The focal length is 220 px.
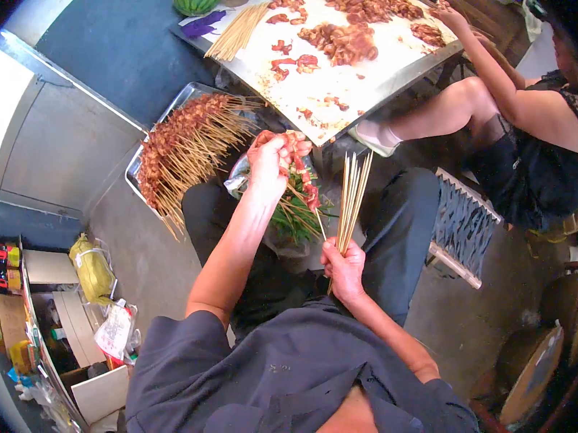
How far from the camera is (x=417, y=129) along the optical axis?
544 millimetres

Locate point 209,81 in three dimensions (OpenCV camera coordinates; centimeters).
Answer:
(-35.2, -61.8, 82.1)

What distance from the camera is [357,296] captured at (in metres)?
0.363

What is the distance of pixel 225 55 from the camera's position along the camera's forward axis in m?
0.434

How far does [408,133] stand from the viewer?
58.2 centimetres

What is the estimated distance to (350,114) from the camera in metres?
0.366

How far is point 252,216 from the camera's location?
0.342m

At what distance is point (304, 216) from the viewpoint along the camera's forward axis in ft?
1.919

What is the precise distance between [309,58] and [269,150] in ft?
0.820

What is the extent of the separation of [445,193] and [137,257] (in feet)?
4.520

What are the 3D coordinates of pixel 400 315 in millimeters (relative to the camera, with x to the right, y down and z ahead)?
(235, 203, 387)

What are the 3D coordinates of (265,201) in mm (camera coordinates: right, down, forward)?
(-36, -24, 347)

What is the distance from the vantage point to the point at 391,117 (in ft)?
1.944

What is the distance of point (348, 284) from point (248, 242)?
7.30 inches

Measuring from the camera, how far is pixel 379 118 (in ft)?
2.074

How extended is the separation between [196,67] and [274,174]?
2.695 feet
